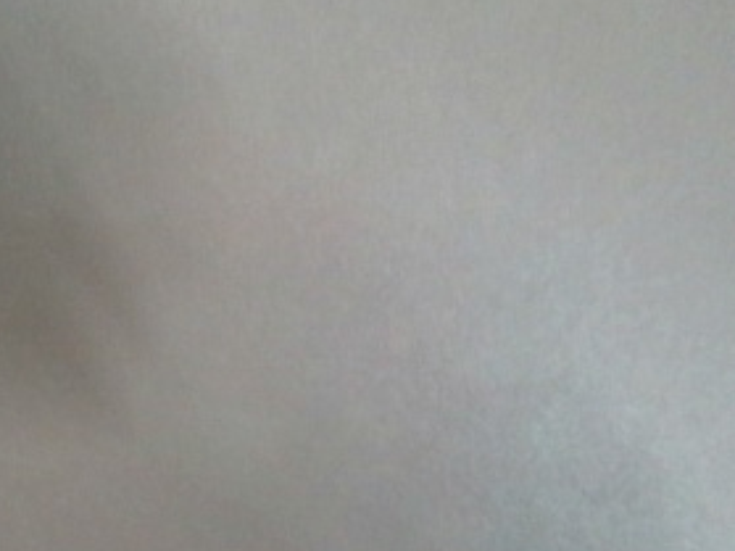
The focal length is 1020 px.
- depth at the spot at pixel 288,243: 24.1 cm.
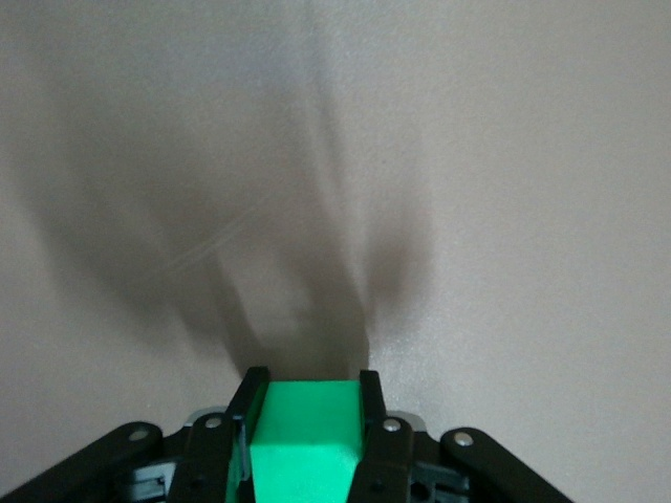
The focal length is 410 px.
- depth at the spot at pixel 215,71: 13.1 cm.
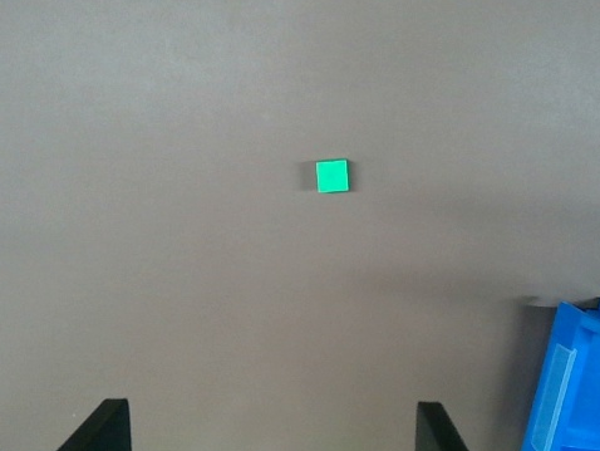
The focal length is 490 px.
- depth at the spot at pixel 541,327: 60.1 cm.
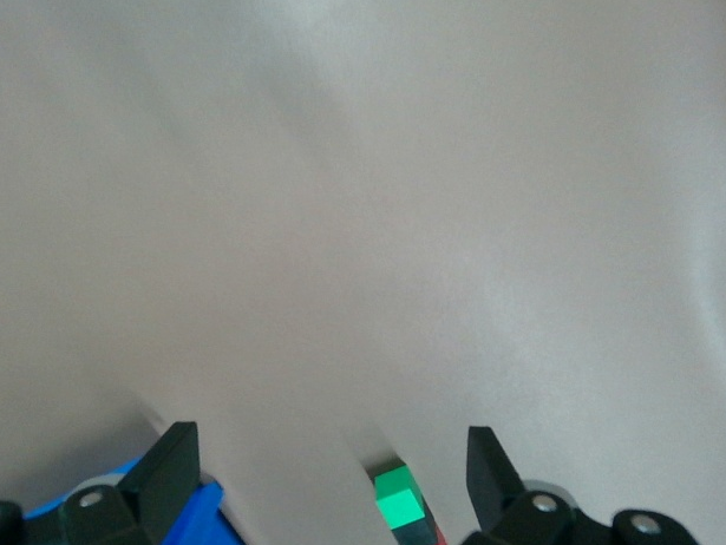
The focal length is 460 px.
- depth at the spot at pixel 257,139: 36.6 cm.
